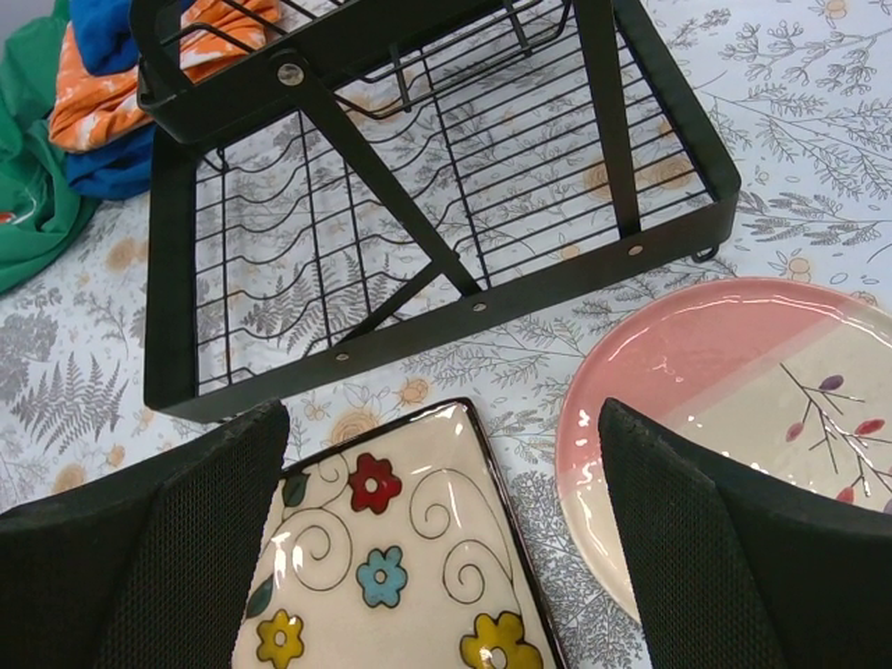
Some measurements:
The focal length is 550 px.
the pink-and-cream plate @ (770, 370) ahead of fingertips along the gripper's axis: 10 cm
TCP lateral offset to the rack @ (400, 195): left by 2 cm
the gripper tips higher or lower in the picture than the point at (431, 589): higher
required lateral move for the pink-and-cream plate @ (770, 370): right
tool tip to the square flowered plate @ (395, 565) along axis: 3 cm
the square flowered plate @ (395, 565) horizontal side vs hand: left
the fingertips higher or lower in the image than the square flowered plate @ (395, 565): higher
